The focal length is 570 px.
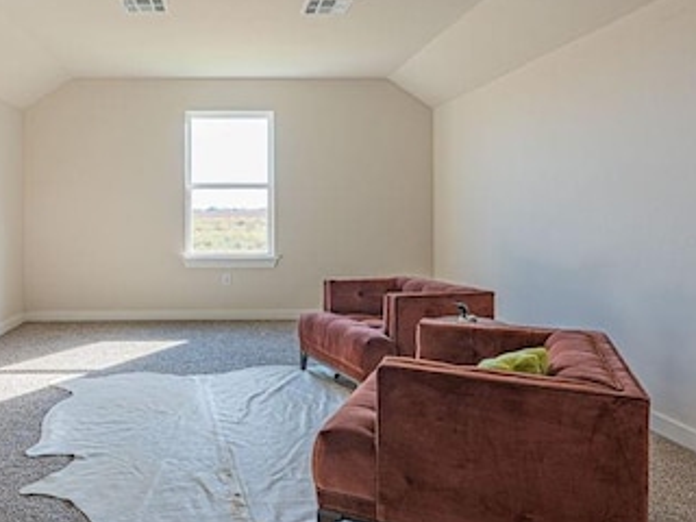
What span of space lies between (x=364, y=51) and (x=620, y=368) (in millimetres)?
3700

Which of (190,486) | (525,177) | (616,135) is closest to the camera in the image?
(190,486)

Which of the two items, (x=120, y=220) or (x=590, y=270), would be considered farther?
(x=120, y=220)

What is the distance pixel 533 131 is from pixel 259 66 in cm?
249

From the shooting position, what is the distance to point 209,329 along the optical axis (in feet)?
18.0

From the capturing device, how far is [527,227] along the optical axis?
15.8 feet

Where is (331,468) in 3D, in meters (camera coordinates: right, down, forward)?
(-0.08, 0.72, 2.11)

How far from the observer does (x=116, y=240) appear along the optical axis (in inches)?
223

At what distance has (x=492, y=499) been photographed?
6.36ft

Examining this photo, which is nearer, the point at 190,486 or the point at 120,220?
the point at 190,486

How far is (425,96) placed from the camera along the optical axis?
6188 millimetres

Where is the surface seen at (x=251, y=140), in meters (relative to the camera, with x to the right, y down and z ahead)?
(-1.08, -1.32, 6.02)

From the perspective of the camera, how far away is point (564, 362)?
7.34 ft

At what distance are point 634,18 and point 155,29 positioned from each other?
10.2 feet

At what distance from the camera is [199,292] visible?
19.4 ft

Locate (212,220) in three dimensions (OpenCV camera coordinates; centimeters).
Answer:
(-150, -44, 597)

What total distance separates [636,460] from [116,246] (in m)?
5.04

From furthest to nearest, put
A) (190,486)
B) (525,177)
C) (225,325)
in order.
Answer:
(225,325), (525,177), (190,486)

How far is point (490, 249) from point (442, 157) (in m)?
1.34

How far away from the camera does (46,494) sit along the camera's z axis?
7.48 ft

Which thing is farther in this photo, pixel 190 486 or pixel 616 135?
pixel 616 135

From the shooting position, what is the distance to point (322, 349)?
13.3ft

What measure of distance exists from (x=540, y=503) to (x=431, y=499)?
1.02 ft
